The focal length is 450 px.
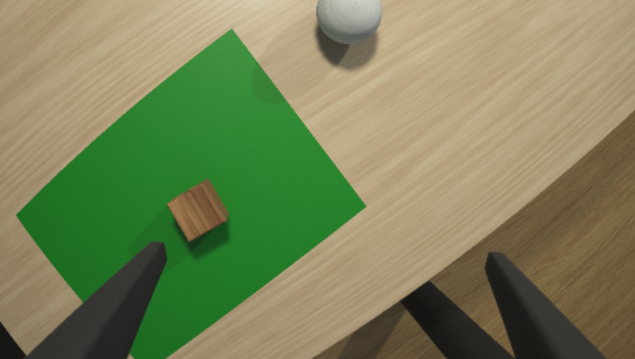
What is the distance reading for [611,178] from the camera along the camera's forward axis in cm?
122.6

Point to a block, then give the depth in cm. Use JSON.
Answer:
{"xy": [198, 210], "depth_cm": 36.5}

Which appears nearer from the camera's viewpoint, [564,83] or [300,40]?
[300,40]

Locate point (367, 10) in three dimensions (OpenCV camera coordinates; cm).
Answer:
(3.9, -13.5, 34.5)

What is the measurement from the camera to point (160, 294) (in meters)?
0.41

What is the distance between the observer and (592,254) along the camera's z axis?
1.25m

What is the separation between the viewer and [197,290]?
0.41 metres

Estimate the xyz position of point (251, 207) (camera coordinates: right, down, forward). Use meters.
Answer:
(-0.060, 0.026, 0.407)

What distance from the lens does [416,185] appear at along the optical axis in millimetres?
424

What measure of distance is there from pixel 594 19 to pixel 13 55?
61.9 centimetres

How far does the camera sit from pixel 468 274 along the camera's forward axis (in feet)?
3.92

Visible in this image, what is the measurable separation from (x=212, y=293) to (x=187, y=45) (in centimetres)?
22.8

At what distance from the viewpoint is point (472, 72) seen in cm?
41.8

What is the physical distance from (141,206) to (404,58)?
28.0 centimetres

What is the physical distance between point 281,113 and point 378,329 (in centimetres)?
93.0

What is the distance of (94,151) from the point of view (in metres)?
0.38

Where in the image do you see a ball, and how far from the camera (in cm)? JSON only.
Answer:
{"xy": [349, 11], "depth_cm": 34.2}
